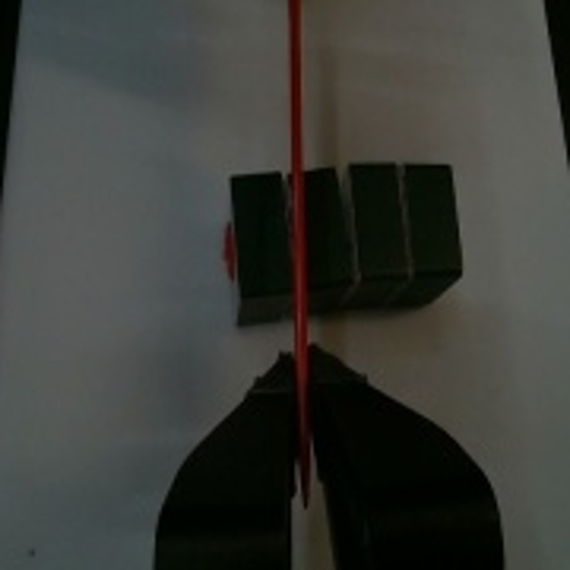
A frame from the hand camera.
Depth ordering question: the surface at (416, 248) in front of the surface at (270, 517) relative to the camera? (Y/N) N
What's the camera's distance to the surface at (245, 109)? 8.2 inches
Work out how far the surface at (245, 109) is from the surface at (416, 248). 3.4 inches
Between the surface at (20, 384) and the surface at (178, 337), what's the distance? 2.3 inches
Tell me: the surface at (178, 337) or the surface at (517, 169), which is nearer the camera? the surface at (178, 337)
